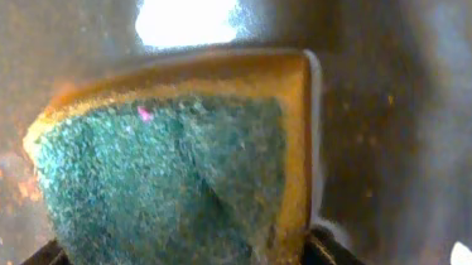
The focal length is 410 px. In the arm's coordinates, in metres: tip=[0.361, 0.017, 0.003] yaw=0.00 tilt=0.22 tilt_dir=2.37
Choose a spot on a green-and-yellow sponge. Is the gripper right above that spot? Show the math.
Green-and-yellow sponge: pixel (169, 177)
Where the gripper would land: (191, 249)
Gap right in the image ≈ -0.002 m
Gap up in the image ≈ 0.025 m
Image right, in the arm's axes = (cos(yaw), sin(yaw)) = (cos(0.00), sin(0.00)) = (1.000, 0.000)
Image up, in the arm's axes = (-sin(yaw), cos(yaw)) = (0.000, 1.000)
Move = gap right × image right + gap up × image up = -0.002 × (1.000, 0.000) + 0.025 × (0.000, 1.000) = (-0.002, 0.025) m
New position = tip + move = (0.361, 0.017) + (-0.002, 0.025) = (0.359, 0.042) m
Length of the move = √((-0.002)² + 0.025²) = 0.025 m
Lined up (within 0.02 m)? 0.025 ≥ 0.02, so no
